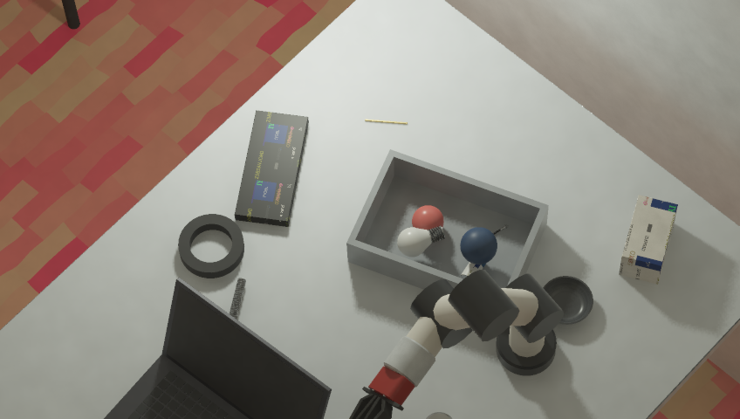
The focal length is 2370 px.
the box at (647, 239) depth value (meters) = 4.1
the surface at (186, 125) to the box at (647, 239) straight line (meters) = 1.5
viewer distance to the ball at (478, 245) (meters) = 4.1
